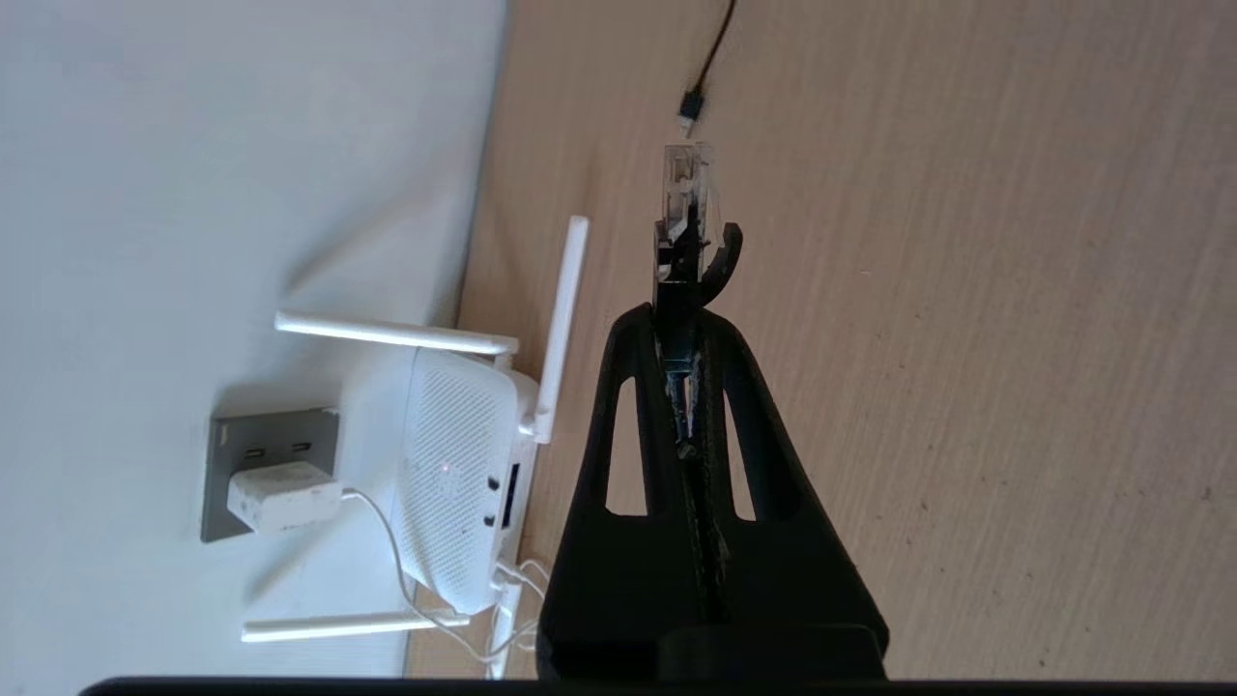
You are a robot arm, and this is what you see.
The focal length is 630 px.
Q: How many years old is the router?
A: Can't tell from the photo.
Q: how wide the white adapter at pixel <284, 496> is?
A: 4.5 cm
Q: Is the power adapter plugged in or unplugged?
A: It is plugged into the wall socket.
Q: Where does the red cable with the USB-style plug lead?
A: That cable is black, not red, and it runs out of view.
